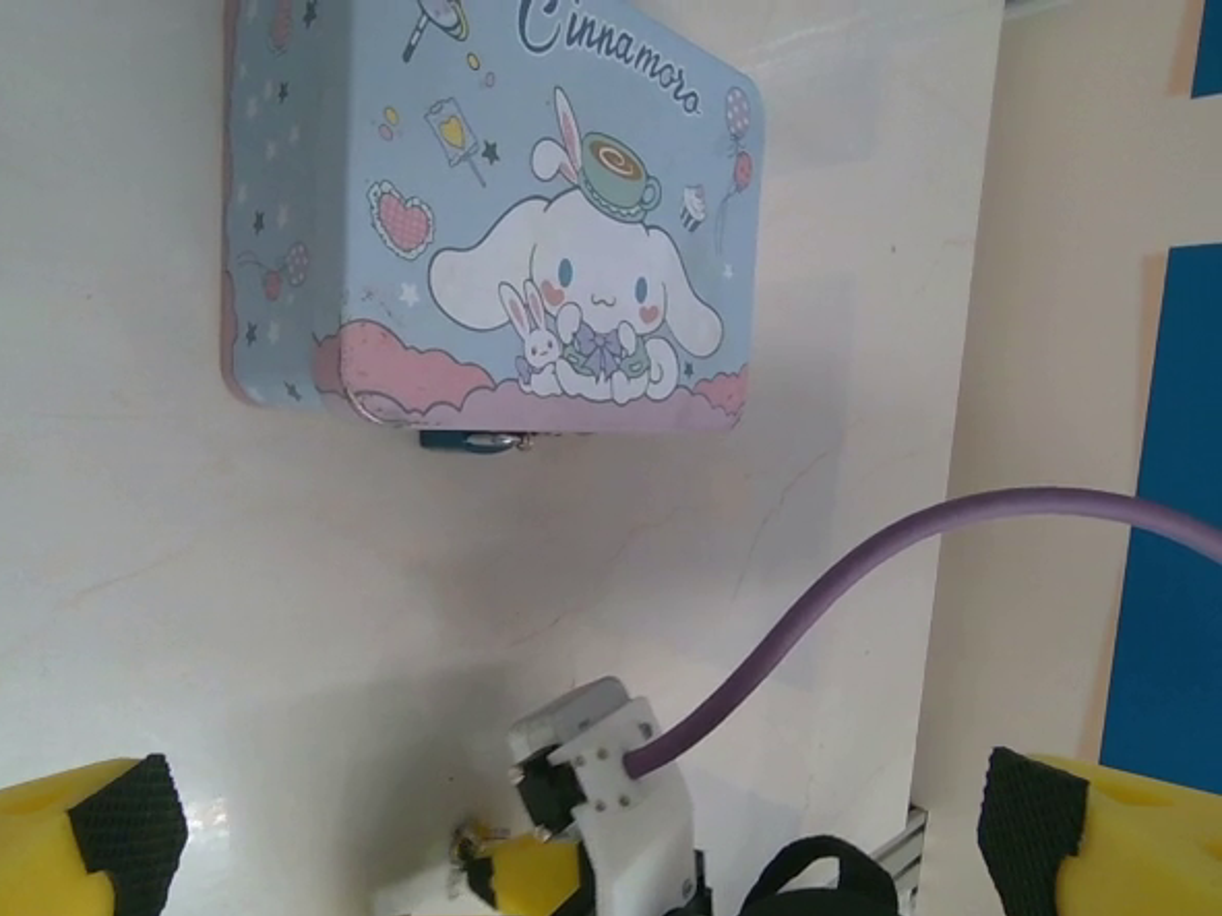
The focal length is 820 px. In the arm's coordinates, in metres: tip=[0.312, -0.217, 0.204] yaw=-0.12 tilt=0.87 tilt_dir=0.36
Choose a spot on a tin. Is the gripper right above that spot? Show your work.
Tin: at (491, 230)
Where the gripper would land: (88, 574)
Error right in the image ≈ 0.082 m
Error up in the image ≈ 0.091 m
Image right, in the arm's axes = (cos(yaw), sin(yaw)) = (cos(-0.12), sin(-0.12)) = (0.993, -0.120)
Image up, in the arm's axes = (-sin(yaw), cos(yaw)) = (0.120, 0.993)
Move = error right * image right + error up * image up = 0.082 * (0.993, -0.120) + 0.091 * (0.120, 0.993) = (0.092, 0.081) m
New position = tip + move = (0.312, -0.217) + (0.092, 0.081) = (0.404, -0.136) m
Length of the move = sqrt(0.092^2 + 0.081^2) = 0.123 m
Lined up (within 0.02 m)? 0.123 >= 0.02, so no
